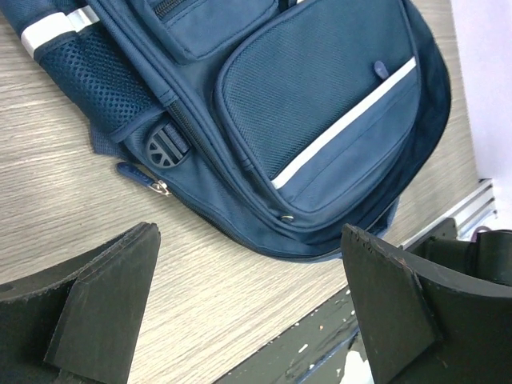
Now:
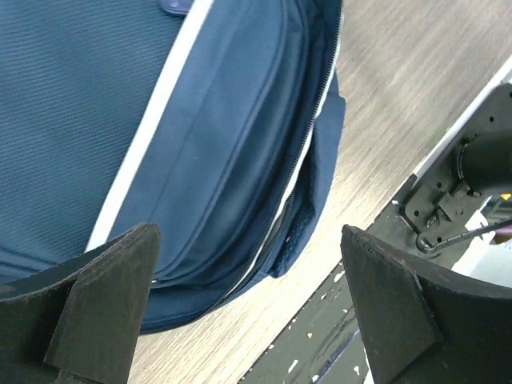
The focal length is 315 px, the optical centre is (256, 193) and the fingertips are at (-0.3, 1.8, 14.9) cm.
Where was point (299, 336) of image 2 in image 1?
[315, 325]
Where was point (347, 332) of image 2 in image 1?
[340, 338]
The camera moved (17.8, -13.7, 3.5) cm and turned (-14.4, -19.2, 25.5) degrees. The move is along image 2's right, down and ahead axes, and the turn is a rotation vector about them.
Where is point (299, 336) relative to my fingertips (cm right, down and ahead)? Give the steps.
Same point in image 1: (315, 325)
Lens distortion: small
Corrected for the turn = (315, 325) rotated by (14.4, 19.2, -25.5) degrees = (467, 189)
Disparity in x = 467 - 299 = 168 px
Pixels from centre = 467 - 256 = 211 px
Depth = (focal length * move right - pixels from centre * move ahead) / disparity = (315 * 17.8 - 211 * 3.5) / 168 = (5607 - 738.5) / 168 = 4868.5 / 168 = 29.0 cm
Right of the camera = (x - centre x) * depth / focal length = (299 - 256) * 29.0 / 315 = 4.0 cm
Down from the camera = (y - centre y) * depth / focal length = (336 - 193) * 29.0 / 315 = 13.2 cm
Offset = (right, down, depth) - fingertips = (4.0, 13.2, 29.0) - (-0.3, 1.8, 14.9) = (4.3, 11.4, 14.1) cm
Between the fingers? no
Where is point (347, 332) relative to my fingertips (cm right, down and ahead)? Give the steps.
Same point in image 1: (340, 338)
Lens distortion: small
Corrected for the turn = (340, 338) rotated by (14.4, 19.2, -25.5) degrees = (503, 191)
Disparity in x = 503 - 347 = 156 px
Pixels from centre = 503 - 256 = 247 px
Depth = (focal length * move right - pixels from centre * move ahead) / disparity = (315 * 17.8 - 247 * 3.5) / 156 = (5607 - 864.5) / 156 = 4742.5 / 156 = 30.4 cm
Right of the camera = (x - centre x) * depth / focal length = (347 - 256) * 30.4 / 315 = 8.8 cm
Down from the camera = (y - centre y) * depth / focal length = (332 - 193) * 30.4 / 315 = 13.4 cm
Offset = (right, down, depth) - fingertips = (8.8, 13.4, 30.4) - (-0.3, 1.8, 14.9) = (9.1, 11.6, 15.5) cm
Between the fingers? no
